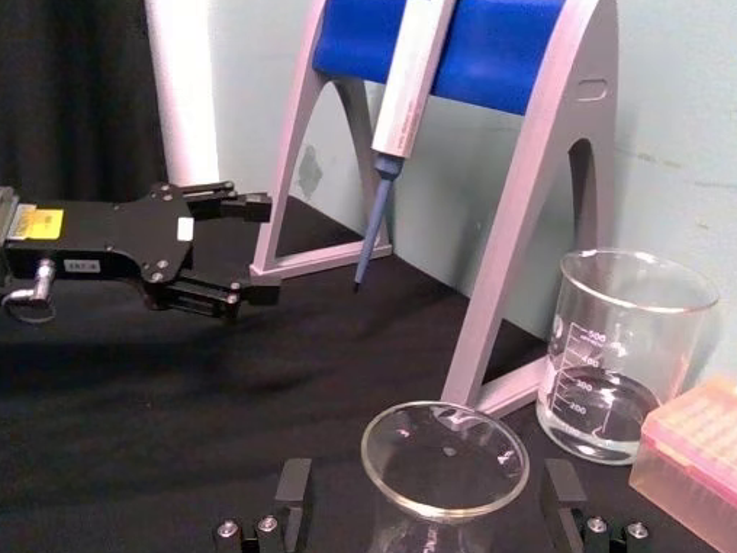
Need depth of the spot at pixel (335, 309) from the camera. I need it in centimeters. 53.1 centimeters
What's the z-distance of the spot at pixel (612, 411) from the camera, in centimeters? 34.0 centimeters
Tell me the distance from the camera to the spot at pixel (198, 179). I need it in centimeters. 109.4 centimeters
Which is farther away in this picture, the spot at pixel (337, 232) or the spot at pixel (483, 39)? the spot at pixel (337, 232)
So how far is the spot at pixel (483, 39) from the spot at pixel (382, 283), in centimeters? 28.0 centimeters
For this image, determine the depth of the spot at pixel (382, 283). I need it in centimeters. 58.7 centimeters
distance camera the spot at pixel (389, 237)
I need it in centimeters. 66.4 centimeters
